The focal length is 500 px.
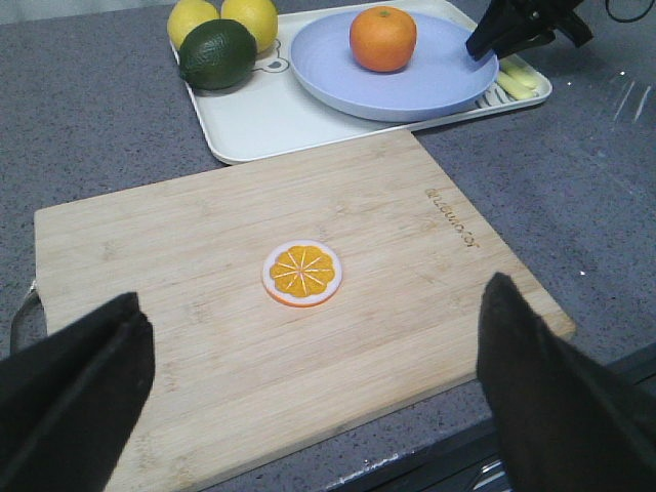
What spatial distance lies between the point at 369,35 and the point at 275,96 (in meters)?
0.117

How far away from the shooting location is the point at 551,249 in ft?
1.319

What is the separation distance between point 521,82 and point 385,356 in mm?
386

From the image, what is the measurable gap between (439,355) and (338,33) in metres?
0.427

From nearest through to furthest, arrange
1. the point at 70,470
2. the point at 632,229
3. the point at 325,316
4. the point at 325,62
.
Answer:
the point at 70,470 < the point at 325,316 < the point at 632,229 < the point at 325,62

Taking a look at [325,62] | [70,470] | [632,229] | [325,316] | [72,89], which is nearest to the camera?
[70,470]

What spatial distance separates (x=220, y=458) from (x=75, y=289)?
15.4 centimetres

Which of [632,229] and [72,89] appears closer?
[632,229]

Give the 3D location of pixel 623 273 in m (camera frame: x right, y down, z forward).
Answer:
(0.226, 0.038, 0.388)

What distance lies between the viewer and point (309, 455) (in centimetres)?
28.5

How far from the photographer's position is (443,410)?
307 millimetres

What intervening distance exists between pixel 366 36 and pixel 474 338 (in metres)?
0.342

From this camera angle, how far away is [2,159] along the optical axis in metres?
0.449

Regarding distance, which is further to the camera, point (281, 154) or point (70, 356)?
point (281, 154)

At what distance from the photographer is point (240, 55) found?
19.93 inches

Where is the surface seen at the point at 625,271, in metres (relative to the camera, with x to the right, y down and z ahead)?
(0.228, 0.037, 0.389)

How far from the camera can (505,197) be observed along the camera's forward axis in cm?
44.3

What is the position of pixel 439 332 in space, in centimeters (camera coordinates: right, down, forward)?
(7.2, 7.2, 33.0)

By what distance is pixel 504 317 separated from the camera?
97mm

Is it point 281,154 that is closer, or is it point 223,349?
point 223,349

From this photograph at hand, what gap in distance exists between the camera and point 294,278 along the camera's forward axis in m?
0.349

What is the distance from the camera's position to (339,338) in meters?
0.323

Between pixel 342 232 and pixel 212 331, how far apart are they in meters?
0.124
